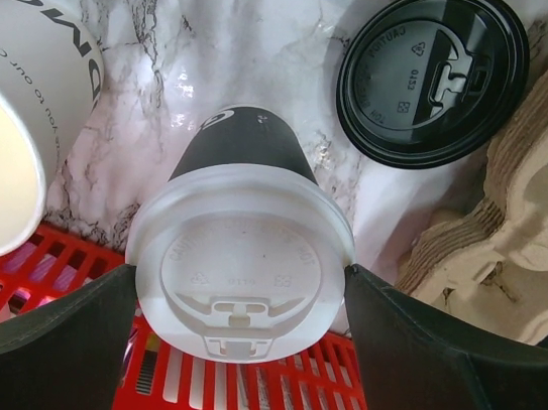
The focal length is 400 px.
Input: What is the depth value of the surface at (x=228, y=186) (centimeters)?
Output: Roughly 12.7 cm.
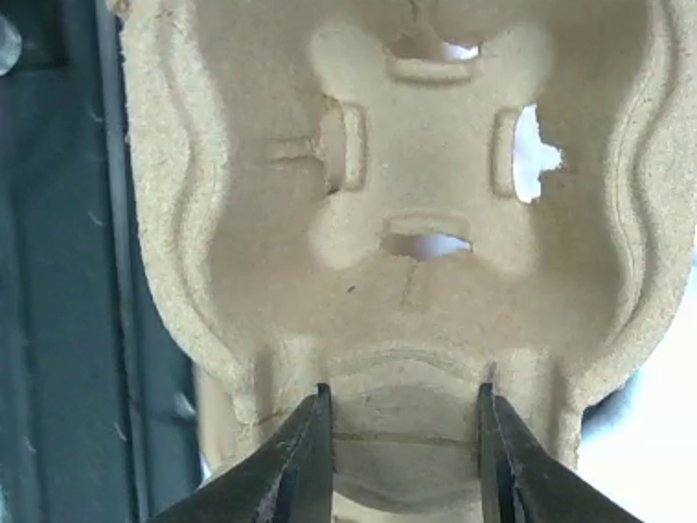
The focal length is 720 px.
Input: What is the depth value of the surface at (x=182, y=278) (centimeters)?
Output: Roughly 14.6 cm.
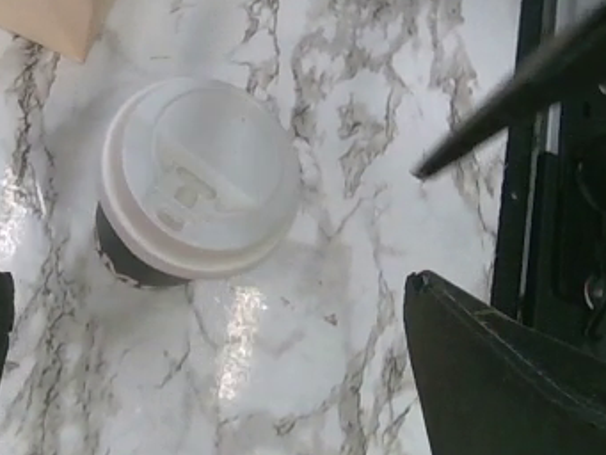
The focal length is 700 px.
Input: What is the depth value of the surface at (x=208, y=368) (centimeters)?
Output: Roughly 38.4 cm.
